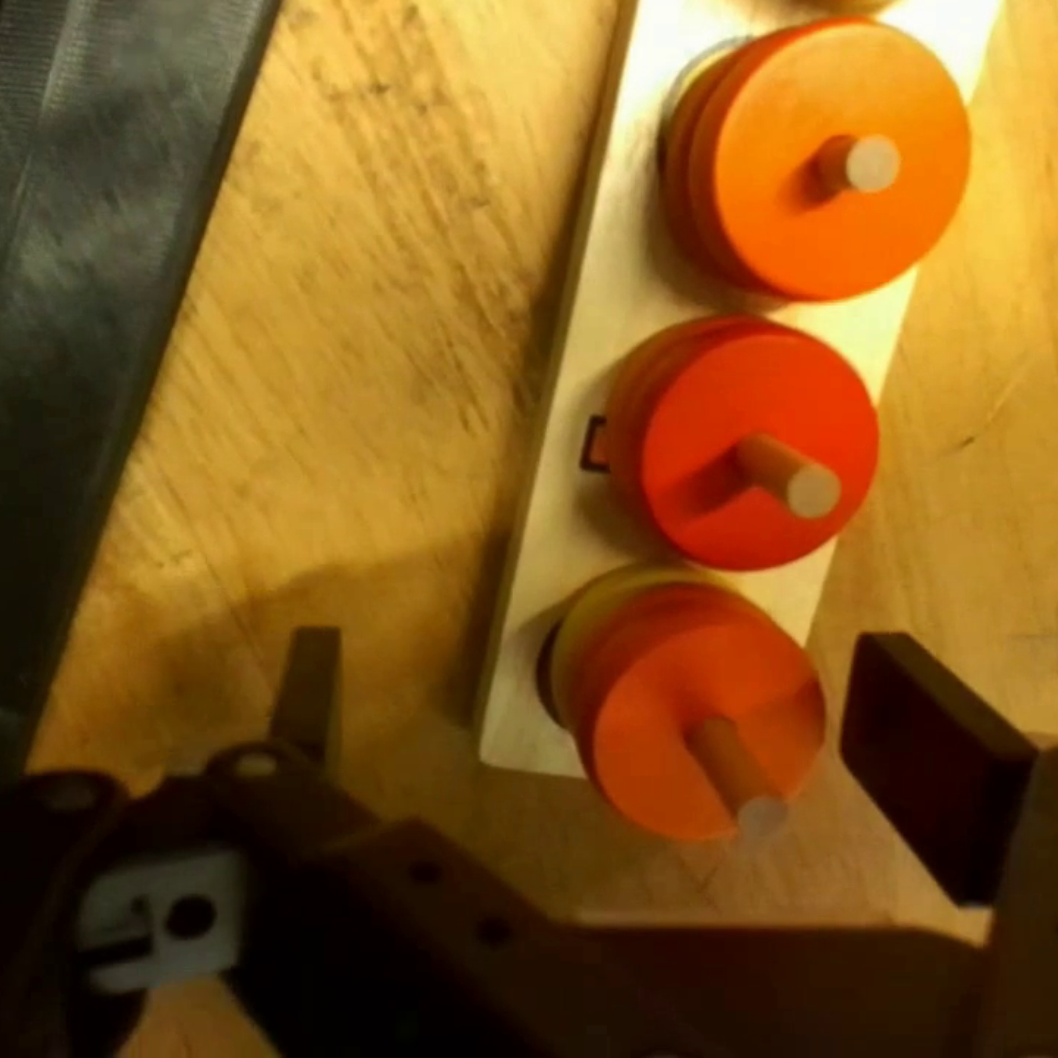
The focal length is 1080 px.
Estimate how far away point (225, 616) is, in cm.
19.1
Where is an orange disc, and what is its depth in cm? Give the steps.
Pixel: (731, 379)
Endpoints: (606, 443), (877, 443)
Size in pixels = 877 − 606 = 271 px
Actual size ≈ 3.8 cm
Distance from the camera = focal length × actual size ÷ size in pixels = 1080 × 3.8 ÷ 271 = 15.1 cm
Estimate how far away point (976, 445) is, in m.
0.190
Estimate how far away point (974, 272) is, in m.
0.181
